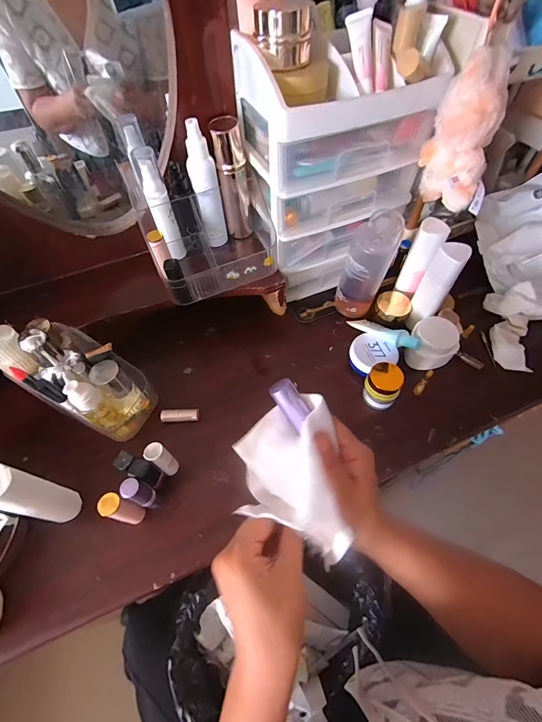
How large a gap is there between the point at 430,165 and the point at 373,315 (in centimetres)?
22.4

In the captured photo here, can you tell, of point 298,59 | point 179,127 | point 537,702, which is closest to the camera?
point 537,702

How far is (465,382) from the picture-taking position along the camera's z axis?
0.51 meters

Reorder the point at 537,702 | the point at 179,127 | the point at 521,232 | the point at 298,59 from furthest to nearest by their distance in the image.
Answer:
the point at 521,232
the point at 179,127
the point at 298,59
the point at 537,702

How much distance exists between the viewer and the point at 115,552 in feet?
1.31

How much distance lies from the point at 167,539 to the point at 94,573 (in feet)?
0.30

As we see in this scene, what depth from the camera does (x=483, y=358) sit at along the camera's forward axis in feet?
1.71

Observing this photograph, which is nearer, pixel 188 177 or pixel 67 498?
pixel 67 498

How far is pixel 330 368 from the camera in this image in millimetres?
528

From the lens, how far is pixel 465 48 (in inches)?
15.24

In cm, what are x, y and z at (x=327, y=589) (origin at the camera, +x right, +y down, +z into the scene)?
(8.2, 33.0, 47.1)

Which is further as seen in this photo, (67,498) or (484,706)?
(67,498)

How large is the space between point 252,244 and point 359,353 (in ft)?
0.93

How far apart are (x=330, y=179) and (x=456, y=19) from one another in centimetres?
21.8

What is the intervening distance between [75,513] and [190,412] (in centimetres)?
18.5

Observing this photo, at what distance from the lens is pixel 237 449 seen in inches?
10.07

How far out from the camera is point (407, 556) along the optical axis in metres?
0.28

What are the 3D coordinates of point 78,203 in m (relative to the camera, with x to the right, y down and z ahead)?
(-0.420, -0.345, 0.712)

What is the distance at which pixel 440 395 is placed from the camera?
49.5 centimetres

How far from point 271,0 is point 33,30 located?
0.77m

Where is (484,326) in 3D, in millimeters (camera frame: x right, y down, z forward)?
(398, -64, 607)

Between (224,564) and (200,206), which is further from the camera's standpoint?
(200,206)

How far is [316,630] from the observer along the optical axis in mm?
428
